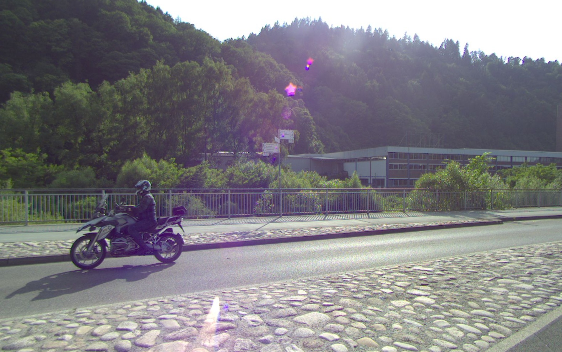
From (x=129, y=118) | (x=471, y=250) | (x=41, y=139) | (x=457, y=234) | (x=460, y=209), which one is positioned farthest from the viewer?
(x=129, y=118)

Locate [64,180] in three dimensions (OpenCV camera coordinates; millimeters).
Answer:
(-24513, 473, 38453)

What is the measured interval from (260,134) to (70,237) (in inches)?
2699

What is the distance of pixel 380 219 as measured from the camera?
49.3 ft

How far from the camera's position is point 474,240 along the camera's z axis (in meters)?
10.4

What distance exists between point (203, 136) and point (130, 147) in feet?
47.3

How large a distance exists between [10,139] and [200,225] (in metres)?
72.0

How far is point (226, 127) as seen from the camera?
75347 mm

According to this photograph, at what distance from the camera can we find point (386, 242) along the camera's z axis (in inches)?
393

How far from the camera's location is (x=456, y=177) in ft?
68.7

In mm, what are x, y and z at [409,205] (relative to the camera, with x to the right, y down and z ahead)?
(7512, 1669, 20871)

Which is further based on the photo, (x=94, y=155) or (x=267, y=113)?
(x=267, y=113)

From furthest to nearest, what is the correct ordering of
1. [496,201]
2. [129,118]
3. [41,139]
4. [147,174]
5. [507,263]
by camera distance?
[129,118]
[41,139]
[147,174]
[496,201]
[507,263]

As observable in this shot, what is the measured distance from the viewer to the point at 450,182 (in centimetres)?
2035

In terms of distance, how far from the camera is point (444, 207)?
838 inches

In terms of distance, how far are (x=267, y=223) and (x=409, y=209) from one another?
1078 centimetres

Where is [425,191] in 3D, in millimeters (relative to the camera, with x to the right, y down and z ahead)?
(8207, 858, 20316)

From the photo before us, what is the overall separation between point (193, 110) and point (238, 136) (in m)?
11.7

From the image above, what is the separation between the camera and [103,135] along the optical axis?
222 feet

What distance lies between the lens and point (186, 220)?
7323mm

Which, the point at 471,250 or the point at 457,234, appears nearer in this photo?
the point at 471,250

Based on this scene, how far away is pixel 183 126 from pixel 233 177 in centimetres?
3256

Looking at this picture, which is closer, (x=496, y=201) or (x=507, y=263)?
(x=507, y=263)
